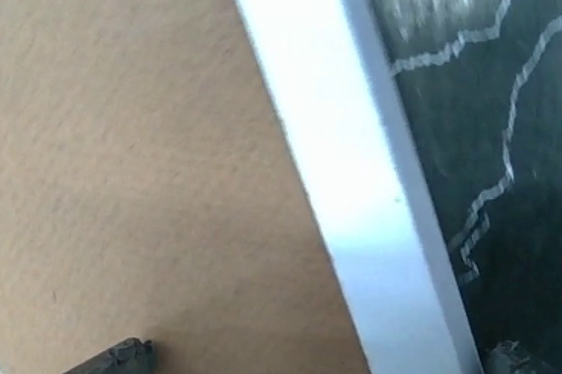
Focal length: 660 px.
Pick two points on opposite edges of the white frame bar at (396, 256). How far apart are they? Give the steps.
Actual size ~ 2.2 cm
Edges: (339, 277), (442, 240)
Apparent size = sqrt((442 - 339)**2 + (277 - 240)**2) = 109 px
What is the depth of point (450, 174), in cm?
14.4
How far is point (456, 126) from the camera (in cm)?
14.1
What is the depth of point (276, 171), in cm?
13.6
